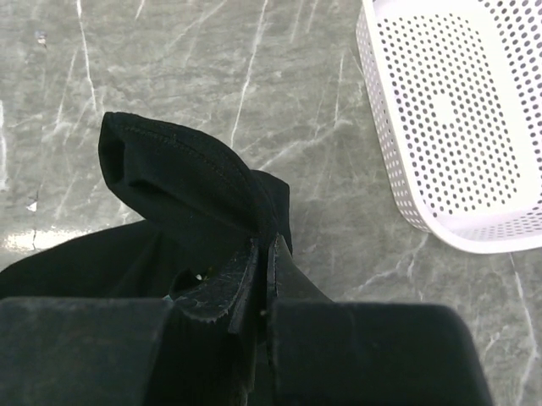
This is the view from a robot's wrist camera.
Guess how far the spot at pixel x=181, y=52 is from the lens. ~40.1 cm
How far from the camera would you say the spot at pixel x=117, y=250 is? ~33.7 cm
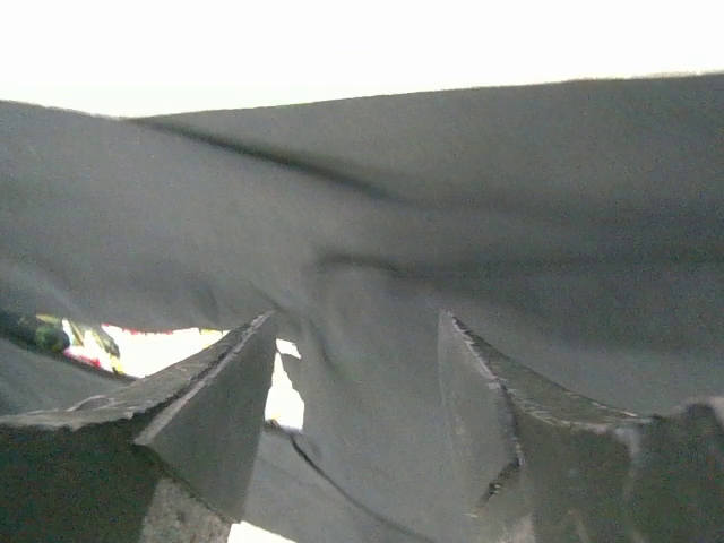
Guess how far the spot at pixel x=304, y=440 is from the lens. ~25.2 cm
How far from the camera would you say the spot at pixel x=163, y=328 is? ~26.0 cm
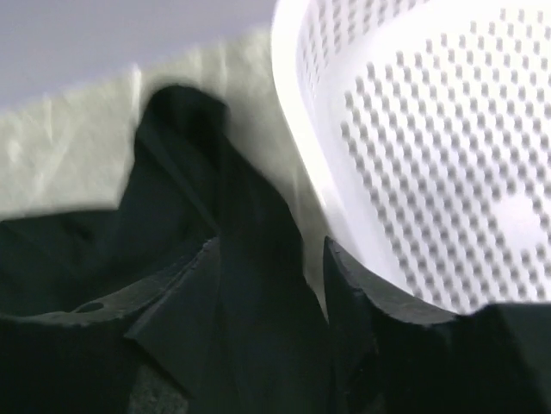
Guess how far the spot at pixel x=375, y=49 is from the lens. ~21.4 cm
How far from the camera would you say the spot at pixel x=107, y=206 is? ~23.6 cm
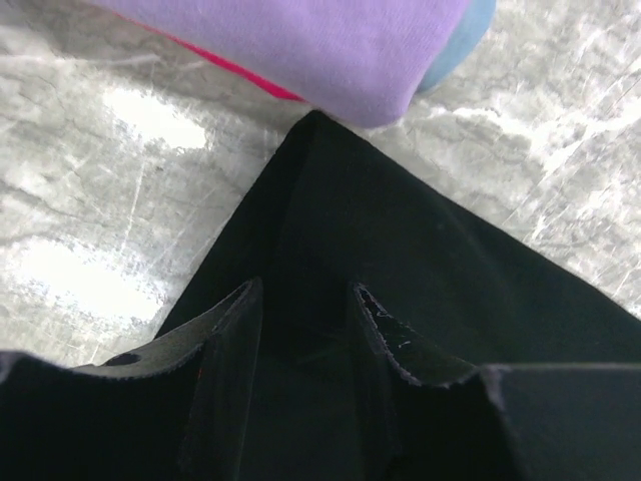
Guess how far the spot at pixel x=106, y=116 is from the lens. ~13.2 cm
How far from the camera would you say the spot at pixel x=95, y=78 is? ~12.9 cm
